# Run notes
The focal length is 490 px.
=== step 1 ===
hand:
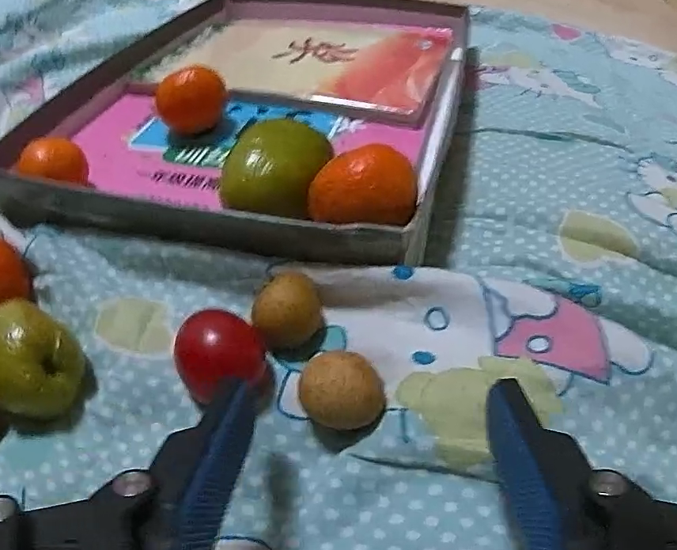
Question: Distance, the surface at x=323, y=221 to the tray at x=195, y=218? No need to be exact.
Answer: Roughly 45 mm

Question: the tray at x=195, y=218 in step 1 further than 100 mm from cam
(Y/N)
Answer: Y

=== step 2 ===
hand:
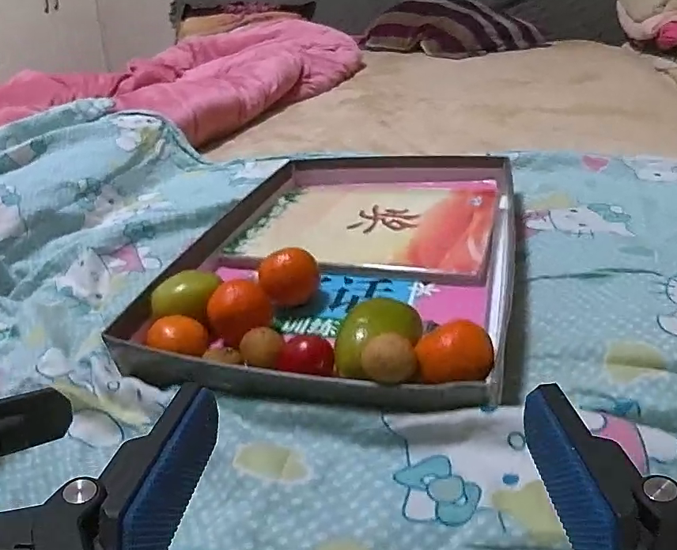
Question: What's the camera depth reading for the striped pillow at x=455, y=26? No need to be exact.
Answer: Roughly 1349 mm

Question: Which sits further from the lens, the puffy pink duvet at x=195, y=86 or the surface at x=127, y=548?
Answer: The puffy pink duvet at x=195, y=86

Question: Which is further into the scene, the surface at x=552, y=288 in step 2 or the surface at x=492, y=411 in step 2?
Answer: The surface at x=552, y=288 in step 2

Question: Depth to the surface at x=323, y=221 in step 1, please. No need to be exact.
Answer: Roughly 163 mm

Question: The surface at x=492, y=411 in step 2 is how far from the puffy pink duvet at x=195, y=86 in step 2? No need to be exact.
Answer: Roughly 765 mm

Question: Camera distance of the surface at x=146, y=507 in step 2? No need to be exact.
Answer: Roughly 75 mm

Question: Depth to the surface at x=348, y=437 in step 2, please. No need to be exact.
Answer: Roughly 216 mm

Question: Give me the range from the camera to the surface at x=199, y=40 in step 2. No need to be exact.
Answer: Roughly 1426 mm

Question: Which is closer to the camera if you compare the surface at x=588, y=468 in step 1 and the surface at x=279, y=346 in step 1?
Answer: The surface at x=588, y=468 in step 1

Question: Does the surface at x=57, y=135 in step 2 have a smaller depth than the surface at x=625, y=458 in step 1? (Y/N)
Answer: N

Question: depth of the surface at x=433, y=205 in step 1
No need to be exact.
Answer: Roughly 212 mm

